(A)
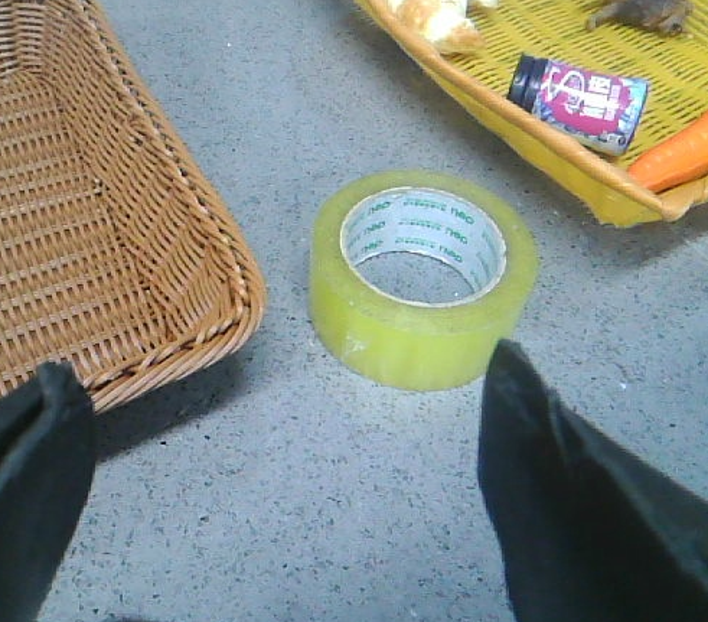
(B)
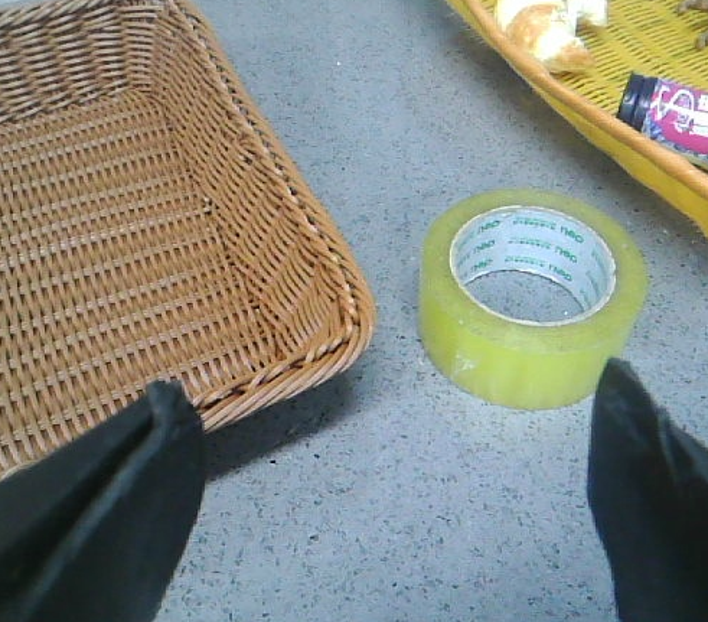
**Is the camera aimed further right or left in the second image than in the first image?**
Left

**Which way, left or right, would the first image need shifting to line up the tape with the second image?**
Right

